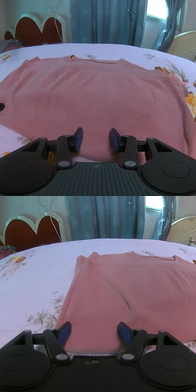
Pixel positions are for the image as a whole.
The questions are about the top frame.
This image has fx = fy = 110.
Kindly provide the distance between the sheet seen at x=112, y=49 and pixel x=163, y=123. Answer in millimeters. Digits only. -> 358
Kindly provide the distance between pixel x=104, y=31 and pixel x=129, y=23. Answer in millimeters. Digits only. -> 310
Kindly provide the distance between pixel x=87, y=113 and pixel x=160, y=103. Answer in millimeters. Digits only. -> 146
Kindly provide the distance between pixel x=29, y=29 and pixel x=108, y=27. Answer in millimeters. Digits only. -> 1211
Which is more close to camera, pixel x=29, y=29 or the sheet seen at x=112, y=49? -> sheet seen at x=112, y=49
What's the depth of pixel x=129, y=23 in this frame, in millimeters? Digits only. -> 987
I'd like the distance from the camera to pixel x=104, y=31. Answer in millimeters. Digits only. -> 1143
